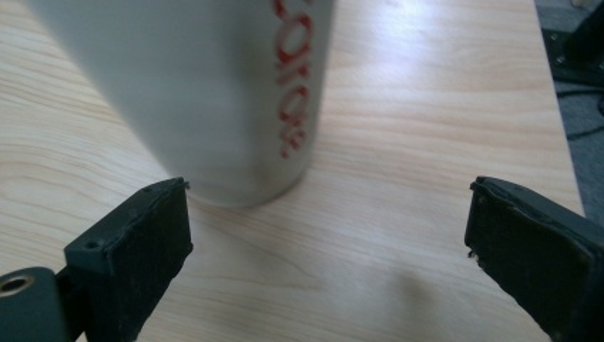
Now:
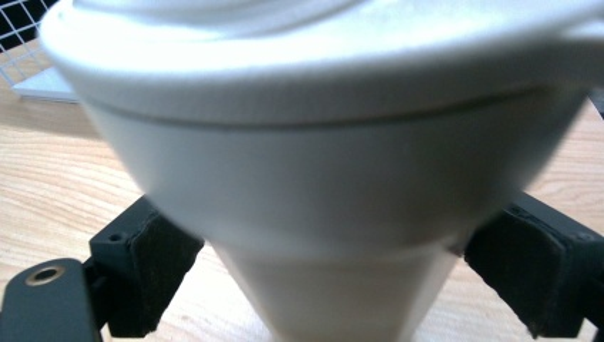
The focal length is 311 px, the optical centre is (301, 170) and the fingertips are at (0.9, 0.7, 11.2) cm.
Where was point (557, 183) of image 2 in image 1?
[471, 48]
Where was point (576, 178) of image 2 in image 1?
[488, 44]
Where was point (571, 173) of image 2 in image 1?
[485, 39]
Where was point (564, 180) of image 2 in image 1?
[478, 45]
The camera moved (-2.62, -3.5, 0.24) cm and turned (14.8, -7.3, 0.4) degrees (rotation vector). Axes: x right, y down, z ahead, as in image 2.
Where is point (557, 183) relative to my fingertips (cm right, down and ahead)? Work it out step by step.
Match in image 1: (471, 48)
Lens distortion: small
Corrected for the turn = (471, 48) rotated by (-14.8, 7.3, -0.4) degrees = (512, 127)
Shift in y = 127 - 183 = -56 px
Pixels from centre = 127 - 170 = -43 px
Depth = (focal length * move down - pixels from centre * move ahead) / shift = (311 * (-3.5) - (-43) * 0.24) / (-56) = (-1088.5 - (-10.32)) / (-56) = -1078.18 / (-56) = 19.3 cm
Right of the camera: about 16.1 cm
Down from the camera: about 0.8 cm
Offset = (right, down, depth) - fingertips = (16.1, 0.8, 19.3) - (0.9, 0.7, 11.2) = (15.2, 0.1, 8.1) cm
Would closing now pinch that exact spot? no
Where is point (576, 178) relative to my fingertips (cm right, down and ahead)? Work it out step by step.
Match in image 1: (488, 44)
Lens distortion: small
Corrected for the turn = (488, 44) rotated by (-14.8, 7.3, -0.4) degrees = (530, 122)
Shift in y = 122 - 178 = -56 px
Pixels from centre = 122 - 170 = -48 px
Depth = (focal length * move down - pixels from centre * move ahead) / shift = (311 * (-3.5) - (-48) * 0.24) / (-56) = (-1088.5 - (-11.52)) / (-56) = -1076.98 / (-56) = 19.2 cm
Right of the camera: about 17.2 cm
Down from the camera: about 0.5 cm
Offset = (right, down, depth) - fingertips = (17.2, 0.5, 19.2) - (0.9, 0.7, 11.2) = (16.3, -0.2, 8.0) cm
Would closing now pinch that exact spot? no
